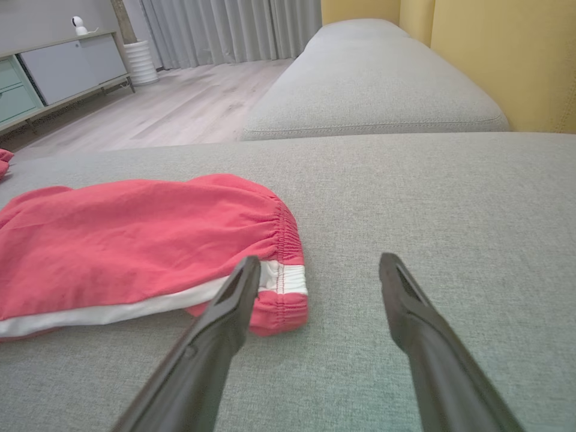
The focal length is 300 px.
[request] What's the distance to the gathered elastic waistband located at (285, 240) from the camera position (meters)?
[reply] 0.187
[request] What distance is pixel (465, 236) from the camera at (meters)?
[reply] 0.212
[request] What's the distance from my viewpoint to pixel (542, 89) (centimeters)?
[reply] 47.9
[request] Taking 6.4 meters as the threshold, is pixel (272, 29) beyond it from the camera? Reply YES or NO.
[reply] NO
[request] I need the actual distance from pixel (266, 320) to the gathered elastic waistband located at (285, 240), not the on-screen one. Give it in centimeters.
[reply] 5.1
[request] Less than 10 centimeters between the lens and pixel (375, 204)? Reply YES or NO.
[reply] NO
